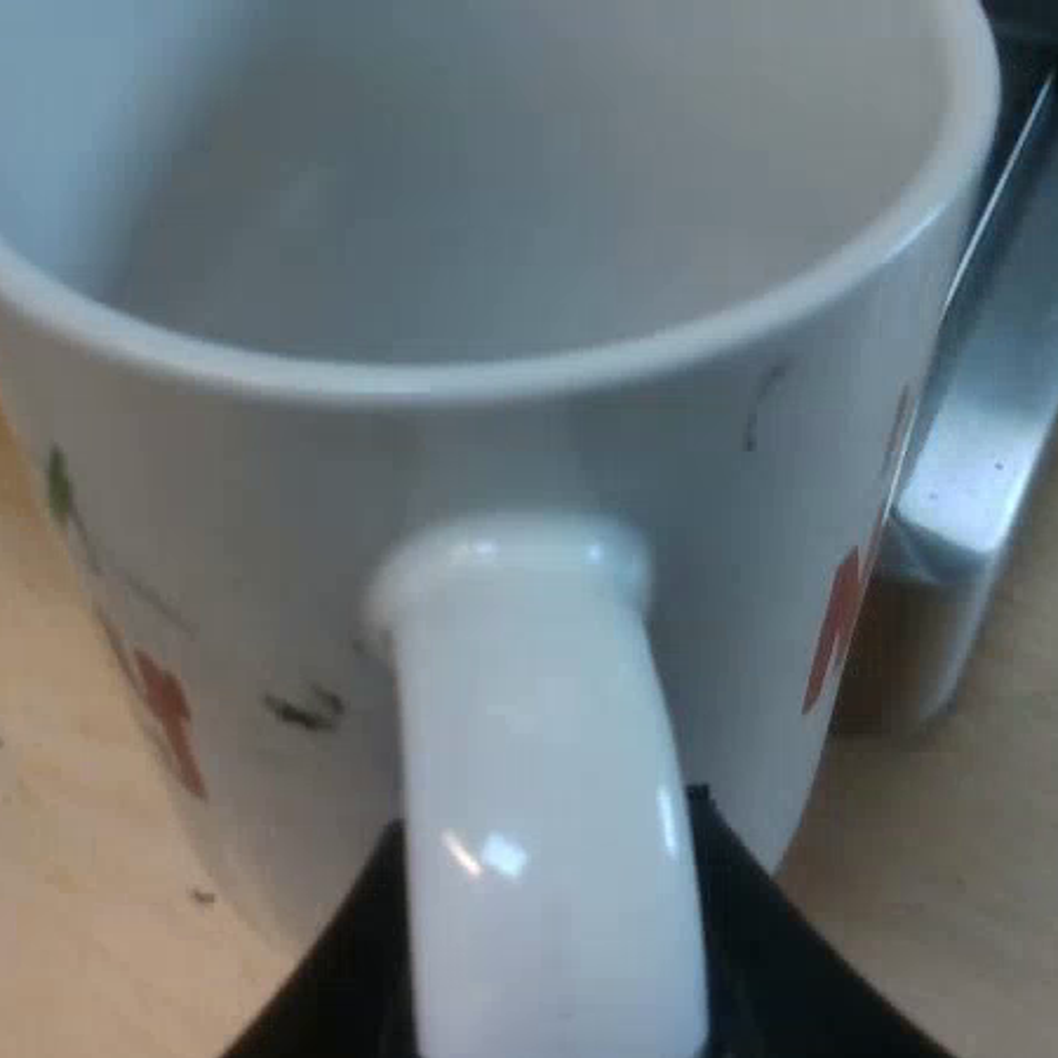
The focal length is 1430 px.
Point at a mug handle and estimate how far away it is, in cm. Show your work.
Pixel: (548, 847)
Endpoints: (407, 842), (685, 810)
Size in the image = √((685 − 407)² + (842 − 810)²) = 280 px
True size ≈ 1.7 cm
Depth = focal length × true size ÷ size in the image = 1430 × 1.7 ÷ 280 = 8.7 cm
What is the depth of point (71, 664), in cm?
29.3
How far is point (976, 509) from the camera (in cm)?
24.0
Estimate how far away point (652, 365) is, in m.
0.096
